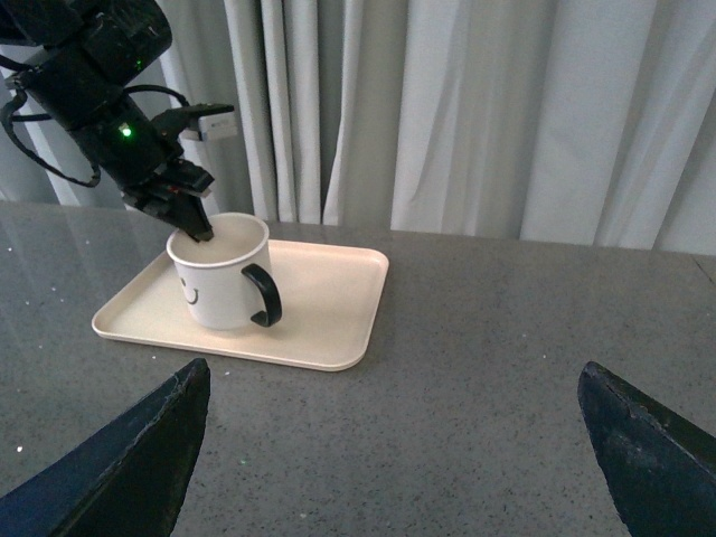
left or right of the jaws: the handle left
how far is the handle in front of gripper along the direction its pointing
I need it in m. 0.276 m
